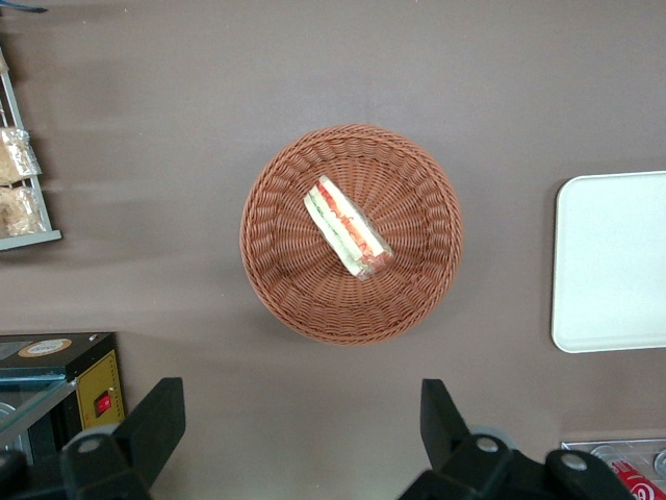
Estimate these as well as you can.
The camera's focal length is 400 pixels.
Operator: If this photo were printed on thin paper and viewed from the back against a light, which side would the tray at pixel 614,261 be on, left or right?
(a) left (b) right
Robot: (a)
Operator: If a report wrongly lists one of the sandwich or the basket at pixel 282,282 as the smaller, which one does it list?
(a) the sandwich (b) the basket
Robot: (b)
